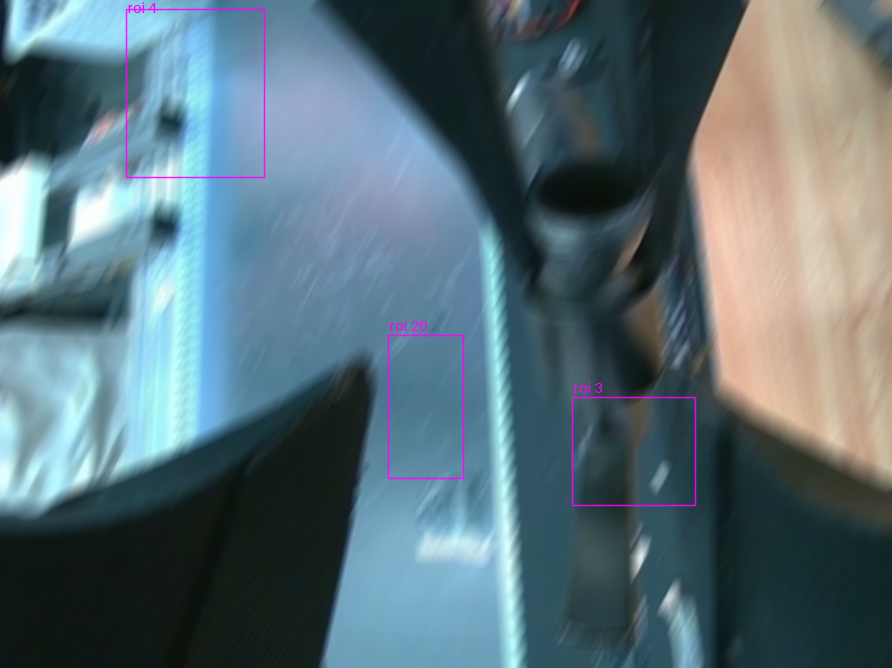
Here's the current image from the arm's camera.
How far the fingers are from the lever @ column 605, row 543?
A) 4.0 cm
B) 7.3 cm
A)
